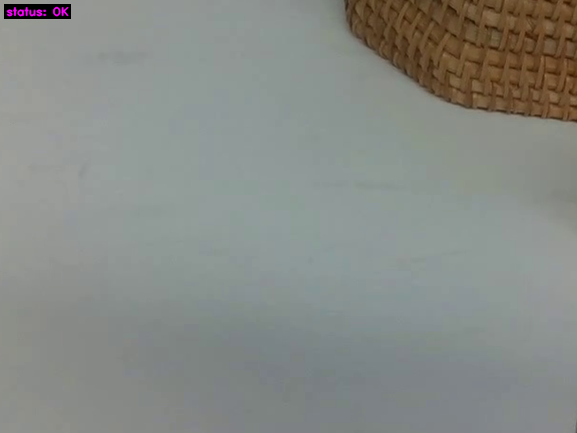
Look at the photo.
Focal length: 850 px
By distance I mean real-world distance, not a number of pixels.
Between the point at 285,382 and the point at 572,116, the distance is 0.157 meters.
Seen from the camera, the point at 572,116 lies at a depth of 0.306 meters.
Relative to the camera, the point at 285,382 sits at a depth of 0.221 meters.
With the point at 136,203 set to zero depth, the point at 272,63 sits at 0.053 meters.
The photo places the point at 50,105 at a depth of 0.286 meters.
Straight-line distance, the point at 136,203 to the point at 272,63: 0.083 meters.
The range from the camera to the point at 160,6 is 0.331 meters.
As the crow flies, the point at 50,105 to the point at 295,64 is 0.086 meters.
